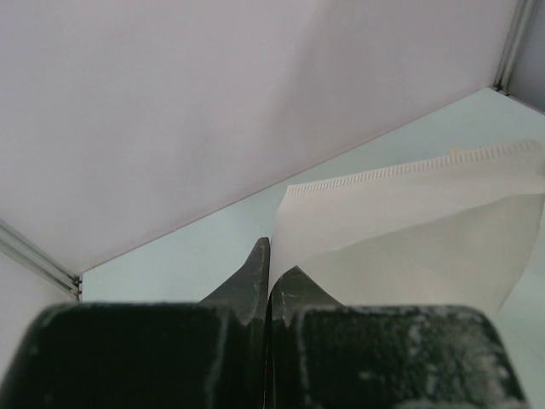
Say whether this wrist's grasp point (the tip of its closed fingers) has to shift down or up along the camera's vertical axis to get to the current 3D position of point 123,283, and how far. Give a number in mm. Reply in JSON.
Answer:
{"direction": "down", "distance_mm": 146}

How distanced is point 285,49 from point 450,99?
19.49 inches

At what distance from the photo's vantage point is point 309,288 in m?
0.090

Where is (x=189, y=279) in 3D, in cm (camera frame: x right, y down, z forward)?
(-17.5, 14.9, 67.7)

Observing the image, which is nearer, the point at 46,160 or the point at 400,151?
the point at 46,160

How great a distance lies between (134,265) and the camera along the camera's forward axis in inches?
28.95

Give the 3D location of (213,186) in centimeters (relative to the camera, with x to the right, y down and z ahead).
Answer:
(-13.9, -4.6, 74.4)

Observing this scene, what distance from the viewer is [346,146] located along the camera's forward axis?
2.676 ft

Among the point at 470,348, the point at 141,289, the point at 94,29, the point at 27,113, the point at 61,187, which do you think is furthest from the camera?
the point at 141,289

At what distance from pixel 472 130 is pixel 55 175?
885 millimetres

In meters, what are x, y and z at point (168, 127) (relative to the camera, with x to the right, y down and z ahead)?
(-0.200, -0.148, 0.617)

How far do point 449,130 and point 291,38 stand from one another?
448 millimetres

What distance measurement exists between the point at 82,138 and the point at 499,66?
3.203 ft

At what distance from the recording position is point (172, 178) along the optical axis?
0.692 meters

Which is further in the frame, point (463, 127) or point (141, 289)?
point (463, 127)

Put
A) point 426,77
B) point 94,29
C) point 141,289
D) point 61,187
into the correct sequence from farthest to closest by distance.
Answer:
1. point 426,77
2. point 141,289
3. point 61,187
4. point 94,29

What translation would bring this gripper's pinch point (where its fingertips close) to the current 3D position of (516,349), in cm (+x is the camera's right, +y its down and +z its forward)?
(34.8, 18.7, 32.4)

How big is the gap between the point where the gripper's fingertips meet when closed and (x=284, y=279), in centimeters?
5.3

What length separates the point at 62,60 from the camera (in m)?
0.491

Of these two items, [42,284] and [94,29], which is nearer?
[94,29]

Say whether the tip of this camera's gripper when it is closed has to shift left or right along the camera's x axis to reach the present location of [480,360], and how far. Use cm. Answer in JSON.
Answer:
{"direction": "right", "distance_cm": 2.1}

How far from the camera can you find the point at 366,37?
2.132 ft

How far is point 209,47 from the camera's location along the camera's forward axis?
55.4 centimetres

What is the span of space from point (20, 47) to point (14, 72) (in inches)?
1.56

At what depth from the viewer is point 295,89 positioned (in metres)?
0.664

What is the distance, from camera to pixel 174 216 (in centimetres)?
75.8

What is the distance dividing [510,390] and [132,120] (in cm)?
64.2
